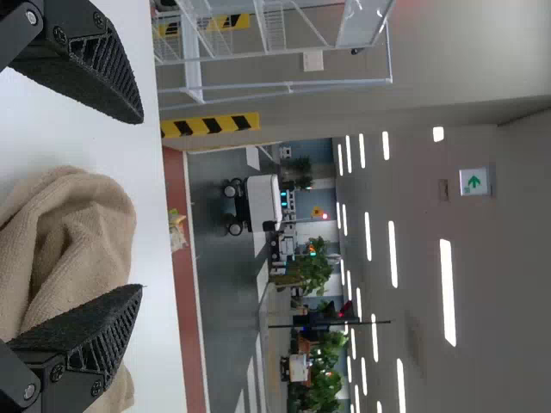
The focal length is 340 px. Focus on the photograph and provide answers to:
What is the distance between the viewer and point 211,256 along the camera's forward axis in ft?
12.22

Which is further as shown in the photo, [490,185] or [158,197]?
[490,185]

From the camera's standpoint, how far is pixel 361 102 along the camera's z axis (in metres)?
2.06

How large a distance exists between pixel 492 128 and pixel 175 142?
2.63 meters

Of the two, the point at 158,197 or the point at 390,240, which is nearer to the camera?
the point at 158,197

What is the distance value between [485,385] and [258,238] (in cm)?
491.2

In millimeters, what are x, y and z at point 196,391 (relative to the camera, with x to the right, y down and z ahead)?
(-676, 1635, 2901)

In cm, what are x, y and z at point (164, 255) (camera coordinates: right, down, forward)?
(-17.9, 8.6, 54.7)

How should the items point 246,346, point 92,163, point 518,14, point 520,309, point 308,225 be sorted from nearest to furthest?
1. point 92,163
2. point 518,14
3. point 520,309
4. point 246,346
5. point 308,225

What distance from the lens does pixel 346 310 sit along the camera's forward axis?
6.77 meters

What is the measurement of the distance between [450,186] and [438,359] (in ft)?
7.88

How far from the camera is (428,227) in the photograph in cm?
457.9

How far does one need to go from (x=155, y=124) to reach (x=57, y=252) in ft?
1.08

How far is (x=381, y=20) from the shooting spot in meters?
1.42

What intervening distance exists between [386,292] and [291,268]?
286.1 cm

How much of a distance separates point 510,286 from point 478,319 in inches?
29.29

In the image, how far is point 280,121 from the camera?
2.12 m

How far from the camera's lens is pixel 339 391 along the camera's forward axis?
1094.9 centimetres

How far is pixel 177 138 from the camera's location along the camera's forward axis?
7.595 ft

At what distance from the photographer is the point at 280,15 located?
2.06 m

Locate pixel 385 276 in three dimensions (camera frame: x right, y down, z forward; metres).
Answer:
(2.374, 1.583, 7.263)

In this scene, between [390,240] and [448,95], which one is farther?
[390,240]

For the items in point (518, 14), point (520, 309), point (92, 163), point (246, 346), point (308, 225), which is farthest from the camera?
point (308, 225)
